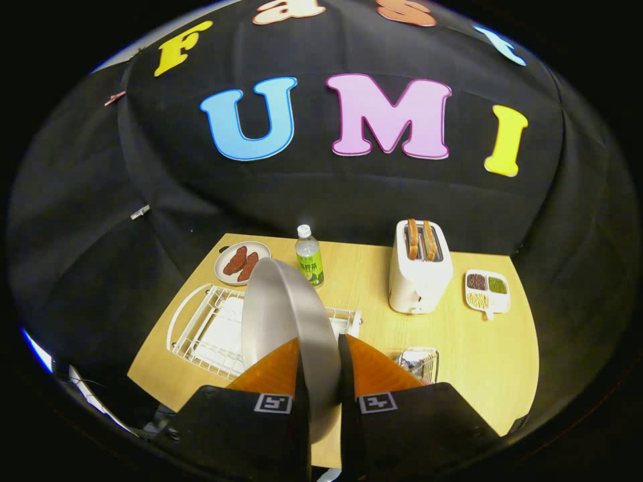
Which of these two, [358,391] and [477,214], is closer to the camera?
[358,391]

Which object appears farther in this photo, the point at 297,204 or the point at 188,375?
the point at 297,204

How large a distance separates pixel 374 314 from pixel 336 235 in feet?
1.312

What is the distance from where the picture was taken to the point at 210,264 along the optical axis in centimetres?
71.3

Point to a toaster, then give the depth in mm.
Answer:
(420, 274), 397 mm

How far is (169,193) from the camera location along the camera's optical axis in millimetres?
798

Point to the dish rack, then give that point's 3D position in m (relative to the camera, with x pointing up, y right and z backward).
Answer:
(207, 327), at (-0.260, -0.304, -0.484)

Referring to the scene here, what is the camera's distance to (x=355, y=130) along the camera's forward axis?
21.15 inches

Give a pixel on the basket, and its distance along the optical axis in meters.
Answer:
(418,361), 0.348 meters

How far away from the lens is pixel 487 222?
0.648 meters

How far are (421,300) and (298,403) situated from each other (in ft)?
1.423

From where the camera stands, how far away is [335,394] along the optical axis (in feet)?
0.276

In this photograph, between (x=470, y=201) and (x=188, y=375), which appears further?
(x=470, y=201)

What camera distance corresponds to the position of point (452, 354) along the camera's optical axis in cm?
35.9

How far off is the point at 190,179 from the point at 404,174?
794 mm

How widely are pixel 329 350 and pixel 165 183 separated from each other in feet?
3.390

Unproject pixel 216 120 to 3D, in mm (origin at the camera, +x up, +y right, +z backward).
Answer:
(456, -347, -555)

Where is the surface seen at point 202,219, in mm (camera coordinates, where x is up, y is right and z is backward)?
(117, -552, -911)

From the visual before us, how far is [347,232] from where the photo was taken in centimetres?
79.3

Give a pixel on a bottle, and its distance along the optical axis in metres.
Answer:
(308,256), 0.506 metres

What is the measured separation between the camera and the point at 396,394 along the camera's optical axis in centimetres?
6.2

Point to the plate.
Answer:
[288, 314]
